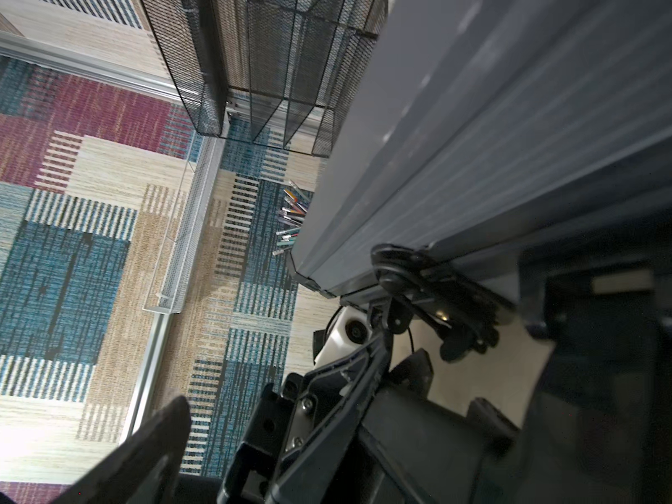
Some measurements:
Range to the black fitting near (x=431, y=288)?
A: 6.2 centimeters
B: 12.0 centimeters
-> B
What's the straight distance from the spot at pixel (x=585, y=178) over to the black fitting near (x=431, y=288)?
A: 11.7 centimeters
B: 7.4 centimeters
-> B
depth check: the spot at pixel (x=78, y=373) beyond the spot at pixel (x=585, y=178)?
A: Yes
B: No
-> A
What distance separates the spot at pixel (x=22, y=69) from the camera?
A: 303.1 centimeters
B: 63.9 centimeters
C: 139.2 centimeters
D: 660.2 centimeters
-> B
Which lies at a shorter distance from the camera: the spot at pixel (x=33, y=261) or the spot at pixel (x=338, y=458)?
A: the spot at pixel (x=33, y=261)
B: the spot at pixel (x=338, y=458)
-> B
Based on this photo, what's the distance between the spot at pixel (x=338, y=458) and the spot at pixel (x=22, y=69)?
A: 273.6 centimeters
B: 101.7 centimeters
C: 166.8 centimeters
D: 448.6 centimeters
-> B
